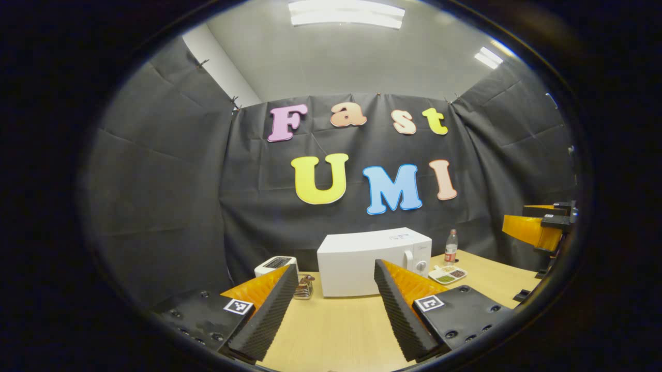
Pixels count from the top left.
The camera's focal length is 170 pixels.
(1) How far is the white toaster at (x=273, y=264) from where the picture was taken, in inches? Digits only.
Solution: 24.0
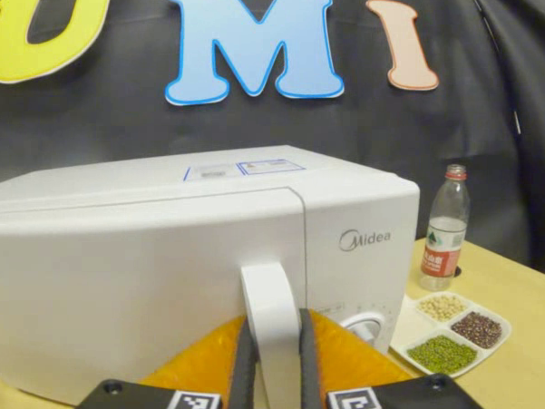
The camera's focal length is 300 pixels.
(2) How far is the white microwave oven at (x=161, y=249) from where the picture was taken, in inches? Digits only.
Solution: 5.0
